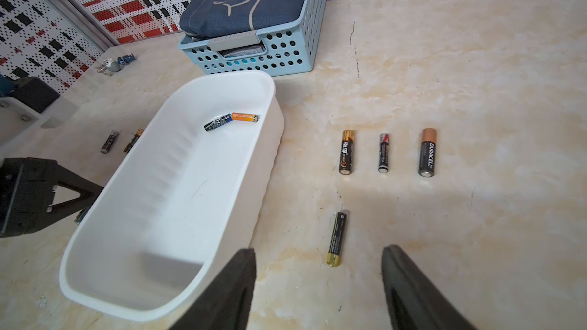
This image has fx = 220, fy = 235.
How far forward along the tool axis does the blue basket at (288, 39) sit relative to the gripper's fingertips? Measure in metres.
around 0.278 m
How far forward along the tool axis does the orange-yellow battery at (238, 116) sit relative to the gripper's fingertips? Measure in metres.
around 0.246 m
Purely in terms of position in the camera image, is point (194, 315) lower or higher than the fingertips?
lower
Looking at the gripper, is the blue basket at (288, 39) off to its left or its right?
left
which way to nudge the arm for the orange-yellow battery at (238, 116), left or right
left
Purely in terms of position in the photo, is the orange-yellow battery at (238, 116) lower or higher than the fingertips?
higher
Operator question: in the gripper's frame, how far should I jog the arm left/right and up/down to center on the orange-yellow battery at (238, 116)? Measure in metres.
0.119 m left, 0.031 m down
